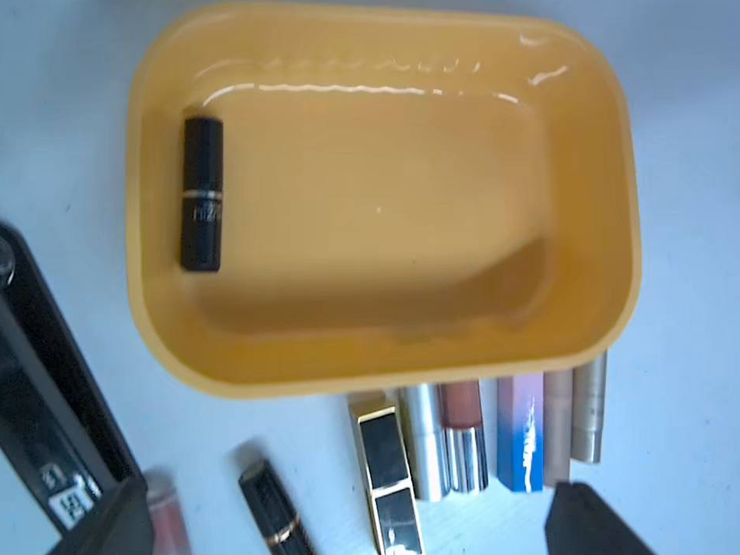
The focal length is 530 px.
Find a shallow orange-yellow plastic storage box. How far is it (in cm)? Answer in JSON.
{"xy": [383, 377], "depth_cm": 23.7}
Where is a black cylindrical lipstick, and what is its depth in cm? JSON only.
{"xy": [201, 193], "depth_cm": 26.6}
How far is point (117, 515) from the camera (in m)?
0.083
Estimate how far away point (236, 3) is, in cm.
23.9
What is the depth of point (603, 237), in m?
0.289
